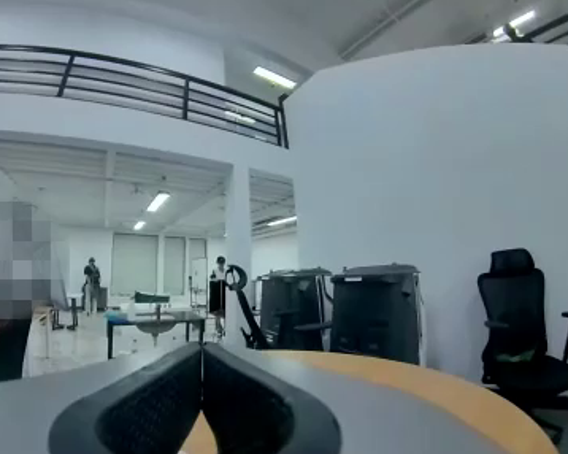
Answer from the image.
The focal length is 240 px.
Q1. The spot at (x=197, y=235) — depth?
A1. 555.2 centimeters

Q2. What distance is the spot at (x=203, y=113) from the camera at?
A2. 266.7 centimeters

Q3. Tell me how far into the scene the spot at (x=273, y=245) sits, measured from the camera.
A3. 590.3 centimeters

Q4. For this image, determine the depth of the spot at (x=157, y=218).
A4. 493.1 centimeters

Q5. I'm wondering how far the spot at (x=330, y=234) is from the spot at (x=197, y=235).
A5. 377.8 centimeters

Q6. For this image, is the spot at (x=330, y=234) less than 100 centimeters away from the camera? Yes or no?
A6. no

